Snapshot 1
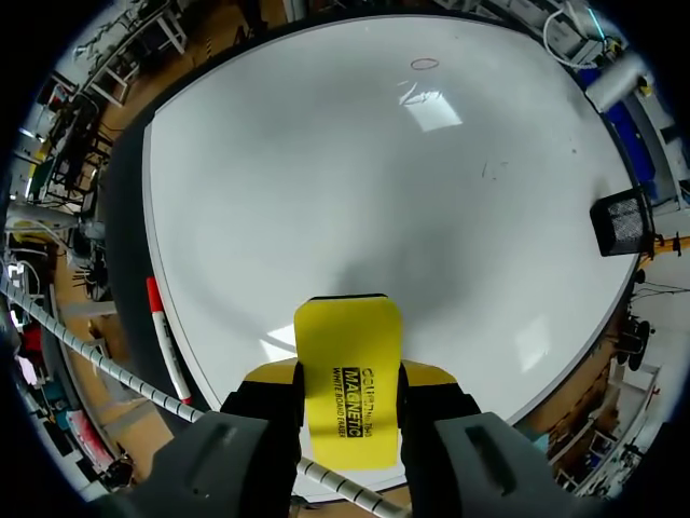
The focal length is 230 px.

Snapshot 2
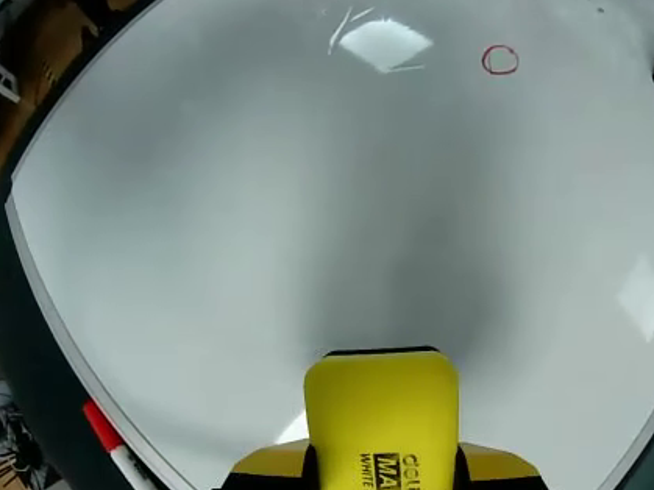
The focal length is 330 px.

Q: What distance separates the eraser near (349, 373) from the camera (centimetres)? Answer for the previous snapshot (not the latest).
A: 9.3 cm
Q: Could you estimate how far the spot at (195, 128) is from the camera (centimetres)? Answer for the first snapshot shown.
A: 18.8 cm
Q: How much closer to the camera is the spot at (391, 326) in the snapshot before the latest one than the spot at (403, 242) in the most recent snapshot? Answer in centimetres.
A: 6.9 cm
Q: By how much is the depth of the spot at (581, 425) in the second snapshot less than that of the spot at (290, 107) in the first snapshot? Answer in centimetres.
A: 5.5 cm
